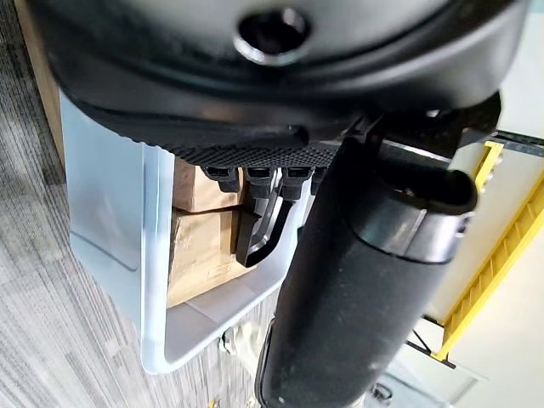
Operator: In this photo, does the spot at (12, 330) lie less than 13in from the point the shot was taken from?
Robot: no
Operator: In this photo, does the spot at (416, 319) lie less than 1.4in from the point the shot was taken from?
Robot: no
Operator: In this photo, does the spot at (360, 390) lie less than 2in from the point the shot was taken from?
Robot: no
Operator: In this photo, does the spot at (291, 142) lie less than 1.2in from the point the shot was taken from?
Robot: no
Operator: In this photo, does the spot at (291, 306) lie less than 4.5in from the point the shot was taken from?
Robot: yes
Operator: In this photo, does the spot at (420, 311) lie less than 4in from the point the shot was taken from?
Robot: yes
